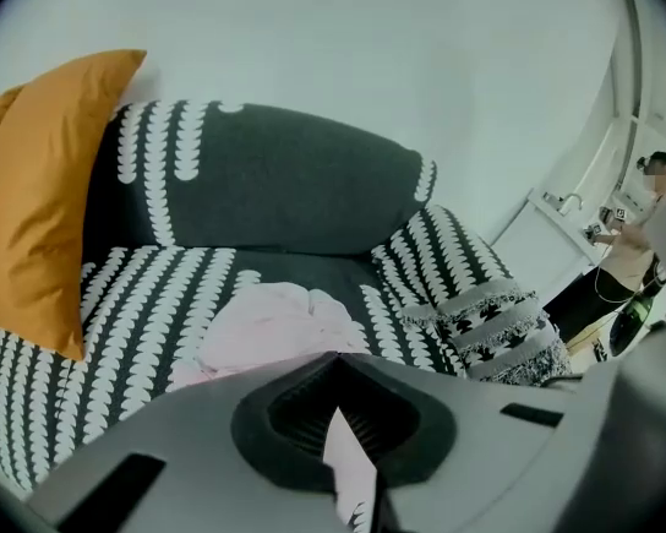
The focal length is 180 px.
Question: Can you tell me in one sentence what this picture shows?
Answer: A gripper's-eye view shows a dark sofa with white leaf-like patterns, cushions and a pale pink cloth on it, while a person stands in the background at the right.

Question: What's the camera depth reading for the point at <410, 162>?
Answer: 39.5 centimetres

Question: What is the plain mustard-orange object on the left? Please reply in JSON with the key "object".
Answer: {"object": "cushion"}

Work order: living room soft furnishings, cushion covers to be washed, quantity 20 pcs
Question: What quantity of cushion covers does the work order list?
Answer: 20 pcs

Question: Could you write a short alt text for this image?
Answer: A patterned sofa with cushions and a crumpled pink cloth, seen from a gripper's camera.

